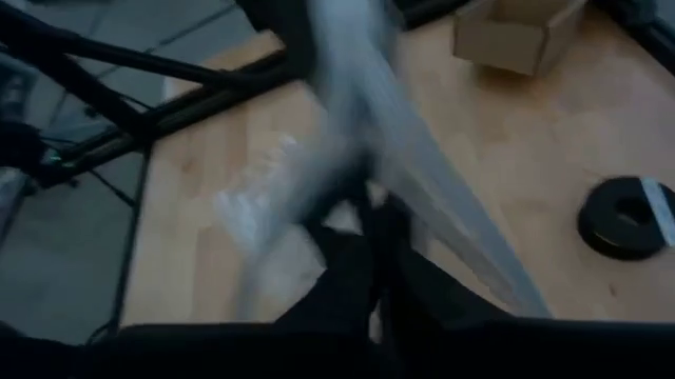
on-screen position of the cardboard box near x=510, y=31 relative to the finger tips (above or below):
above
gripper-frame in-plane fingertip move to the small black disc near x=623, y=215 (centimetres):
right by 23 and down by 6
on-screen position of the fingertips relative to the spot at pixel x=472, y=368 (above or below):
above
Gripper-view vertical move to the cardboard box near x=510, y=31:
up
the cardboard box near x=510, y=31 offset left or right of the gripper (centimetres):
right by 17
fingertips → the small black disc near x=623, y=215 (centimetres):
29
